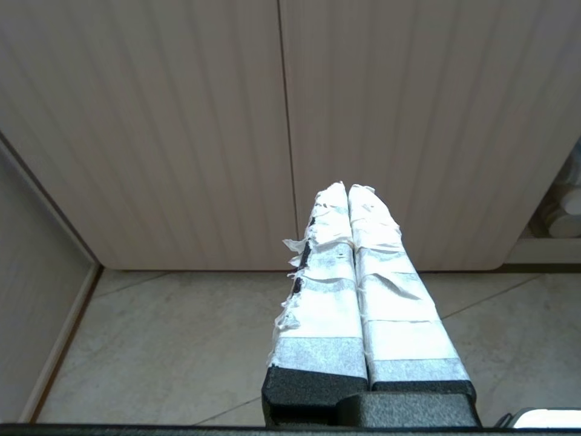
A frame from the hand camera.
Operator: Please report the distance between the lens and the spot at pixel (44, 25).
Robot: Roughly 48.1 centimeters from the viewpoint.
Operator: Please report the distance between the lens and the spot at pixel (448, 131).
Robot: Roughly 55.5 centimeters from the viewpoint.
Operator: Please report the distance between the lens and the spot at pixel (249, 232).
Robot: Roughly 76.1 centimeters from the viewpoint.
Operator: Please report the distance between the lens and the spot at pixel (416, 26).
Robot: Roughly 44.8 centimeters from the viewpoint.
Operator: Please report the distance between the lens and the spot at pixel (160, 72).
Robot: Roughly 51.6 centimeters from the viewpoint.
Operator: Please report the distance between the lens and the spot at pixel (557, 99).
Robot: Roughly 50.6 centimeters from the viewpoint.
